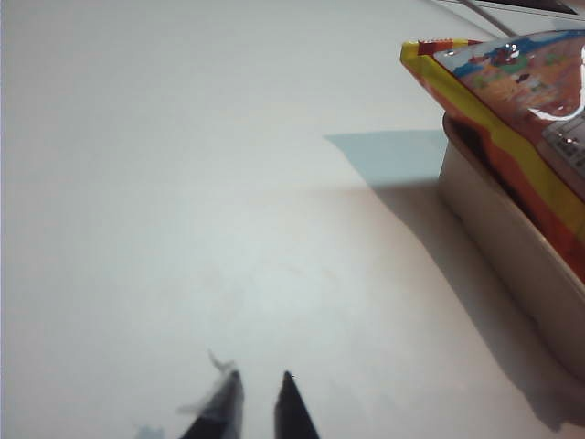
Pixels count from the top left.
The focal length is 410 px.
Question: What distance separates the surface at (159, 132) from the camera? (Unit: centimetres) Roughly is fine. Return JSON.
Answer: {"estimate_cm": 26}

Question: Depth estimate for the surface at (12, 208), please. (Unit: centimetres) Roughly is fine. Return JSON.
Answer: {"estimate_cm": 20}

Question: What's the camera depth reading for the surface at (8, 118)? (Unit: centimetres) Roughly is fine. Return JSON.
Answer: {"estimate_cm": 24}

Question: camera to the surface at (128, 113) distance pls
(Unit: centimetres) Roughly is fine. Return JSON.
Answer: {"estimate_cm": 26}

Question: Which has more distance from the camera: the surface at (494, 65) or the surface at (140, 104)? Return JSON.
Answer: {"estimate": "surface at (140, 104)"}

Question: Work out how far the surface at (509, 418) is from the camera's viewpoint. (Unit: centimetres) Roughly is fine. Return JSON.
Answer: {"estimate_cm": 18}

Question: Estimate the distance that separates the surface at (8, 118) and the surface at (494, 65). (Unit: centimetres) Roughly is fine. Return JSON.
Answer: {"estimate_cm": 27}

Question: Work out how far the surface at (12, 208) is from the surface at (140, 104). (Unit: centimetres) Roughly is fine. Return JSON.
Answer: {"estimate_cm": 11}

